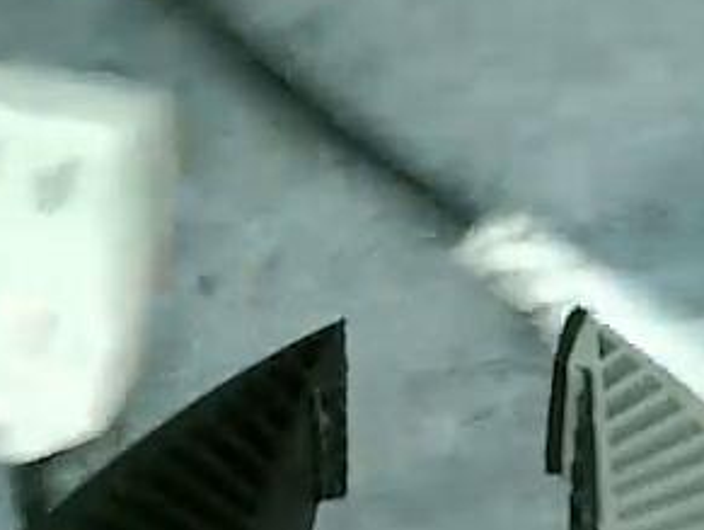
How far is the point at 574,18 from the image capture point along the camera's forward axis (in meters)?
0.145

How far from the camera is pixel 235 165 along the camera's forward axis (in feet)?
0.519

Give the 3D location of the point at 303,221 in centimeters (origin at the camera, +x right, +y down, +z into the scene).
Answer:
(-0.7, -0.6, 16.0)

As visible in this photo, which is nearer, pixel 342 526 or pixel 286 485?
pixel 286 485

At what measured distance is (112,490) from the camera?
4.07 inches

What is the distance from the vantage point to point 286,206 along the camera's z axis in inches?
6.29

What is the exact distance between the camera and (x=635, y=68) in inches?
5.77

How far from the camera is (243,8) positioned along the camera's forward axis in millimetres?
150

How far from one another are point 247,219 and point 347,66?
0.089 ft

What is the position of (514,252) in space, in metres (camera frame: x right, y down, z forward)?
(0.023, -0.002, 0.157)

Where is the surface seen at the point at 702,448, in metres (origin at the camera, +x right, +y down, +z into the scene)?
(0.033, 0.017, 0.104)

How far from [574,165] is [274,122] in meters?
0.043

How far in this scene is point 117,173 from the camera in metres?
0.154

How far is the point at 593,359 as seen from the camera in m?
0.118

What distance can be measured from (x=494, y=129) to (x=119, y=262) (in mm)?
57

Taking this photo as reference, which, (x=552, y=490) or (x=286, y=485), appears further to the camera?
(x=552, y=490)

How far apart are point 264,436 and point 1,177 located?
0.216ft

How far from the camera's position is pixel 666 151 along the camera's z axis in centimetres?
15.1

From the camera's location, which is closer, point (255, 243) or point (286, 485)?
point (286, 485)
